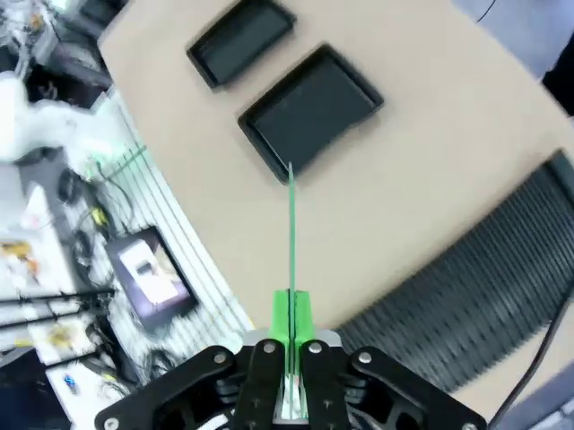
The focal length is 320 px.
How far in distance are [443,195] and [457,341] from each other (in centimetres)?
20.0

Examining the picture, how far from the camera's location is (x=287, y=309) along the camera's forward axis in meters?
0.146

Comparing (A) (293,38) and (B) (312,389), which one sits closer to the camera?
(B) (312,389)

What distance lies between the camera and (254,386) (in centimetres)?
9.5

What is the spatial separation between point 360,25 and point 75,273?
108.5 cm

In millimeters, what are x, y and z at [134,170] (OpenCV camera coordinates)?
(-419, -147, 814)

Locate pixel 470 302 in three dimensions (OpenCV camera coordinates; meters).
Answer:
(0.241, 0.103, 0.364)

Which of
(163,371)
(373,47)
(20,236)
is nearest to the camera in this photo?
(373,47)

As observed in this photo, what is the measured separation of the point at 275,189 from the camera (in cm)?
49.6

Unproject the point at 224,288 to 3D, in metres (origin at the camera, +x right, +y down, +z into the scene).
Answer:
(-0.136, 0.144, 0.693)

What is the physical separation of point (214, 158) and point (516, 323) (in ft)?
1.763

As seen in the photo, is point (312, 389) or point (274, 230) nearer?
point (312, 389)

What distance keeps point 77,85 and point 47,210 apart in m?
1.682

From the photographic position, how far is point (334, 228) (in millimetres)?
460

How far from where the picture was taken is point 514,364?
0.345m

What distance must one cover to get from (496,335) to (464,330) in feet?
0.161

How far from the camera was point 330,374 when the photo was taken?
10.1 cm

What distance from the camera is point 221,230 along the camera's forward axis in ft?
1.753

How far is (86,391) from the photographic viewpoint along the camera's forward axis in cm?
88.8

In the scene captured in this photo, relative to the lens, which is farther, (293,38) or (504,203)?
(293,38)

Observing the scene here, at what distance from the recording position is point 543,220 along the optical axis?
0.324 m

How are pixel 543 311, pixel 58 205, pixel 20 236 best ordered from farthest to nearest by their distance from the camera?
pixel 20 236 → pixel 58 205 → pixel 543 311

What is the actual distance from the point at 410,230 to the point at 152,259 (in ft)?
1.920
